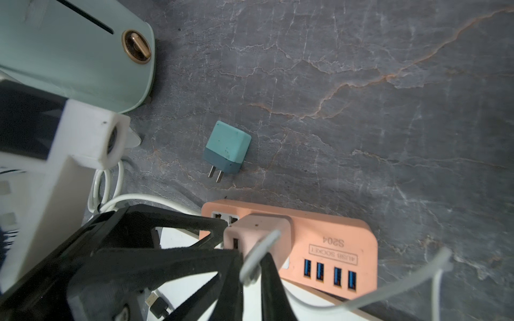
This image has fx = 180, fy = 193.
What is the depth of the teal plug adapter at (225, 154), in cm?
20.3
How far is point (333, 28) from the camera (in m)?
0.18
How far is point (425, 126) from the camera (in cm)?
14.3
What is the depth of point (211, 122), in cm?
23.8
